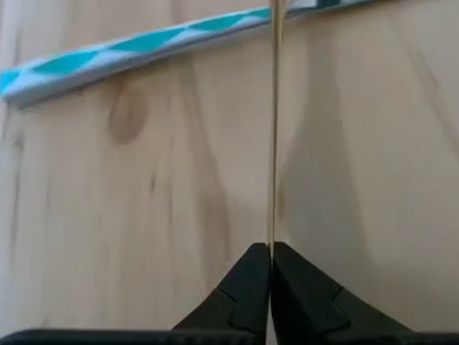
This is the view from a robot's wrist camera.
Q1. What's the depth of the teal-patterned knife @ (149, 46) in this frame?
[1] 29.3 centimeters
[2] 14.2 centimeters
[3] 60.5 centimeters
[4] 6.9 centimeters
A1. [2]

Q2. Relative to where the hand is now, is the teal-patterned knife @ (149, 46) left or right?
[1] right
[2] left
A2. [2]

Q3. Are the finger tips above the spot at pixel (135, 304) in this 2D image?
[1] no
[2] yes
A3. [2]

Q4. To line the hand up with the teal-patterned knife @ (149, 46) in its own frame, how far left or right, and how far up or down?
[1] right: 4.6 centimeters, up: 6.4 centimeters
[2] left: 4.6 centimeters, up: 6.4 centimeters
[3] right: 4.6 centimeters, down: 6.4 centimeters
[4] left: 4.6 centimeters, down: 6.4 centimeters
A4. [2]

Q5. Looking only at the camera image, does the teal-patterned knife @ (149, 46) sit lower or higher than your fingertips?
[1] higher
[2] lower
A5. [1]

